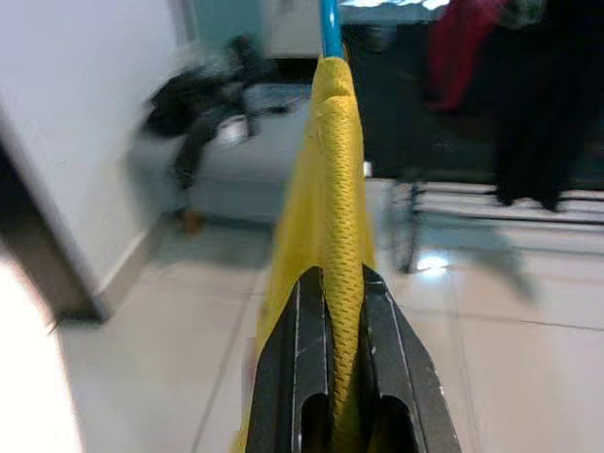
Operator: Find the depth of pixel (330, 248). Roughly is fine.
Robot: approximately 3 in
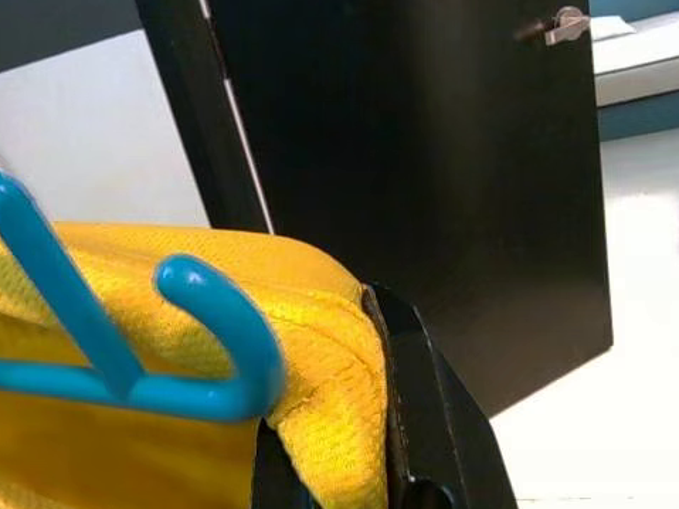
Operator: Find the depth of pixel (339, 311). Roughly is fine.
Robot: approximately 3 in
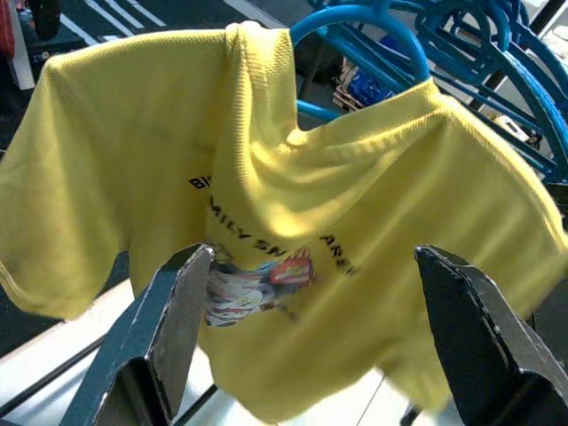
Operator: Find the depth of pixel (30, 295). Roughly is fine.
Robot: approximately 11 in
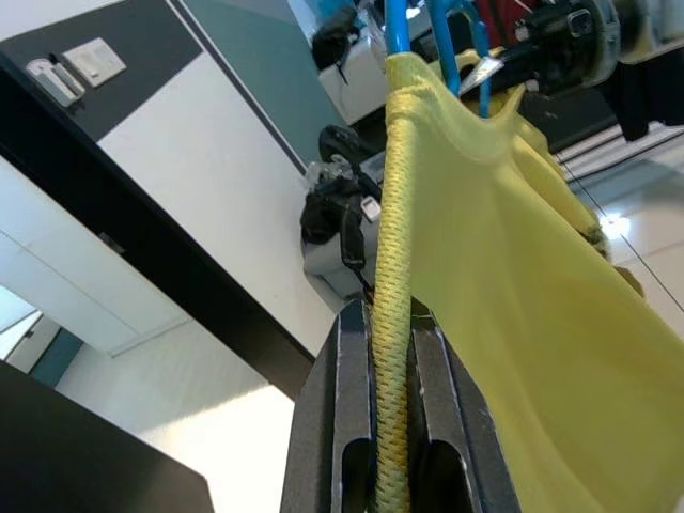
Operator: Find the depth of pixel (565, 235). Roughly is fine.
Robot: approximately 7 in
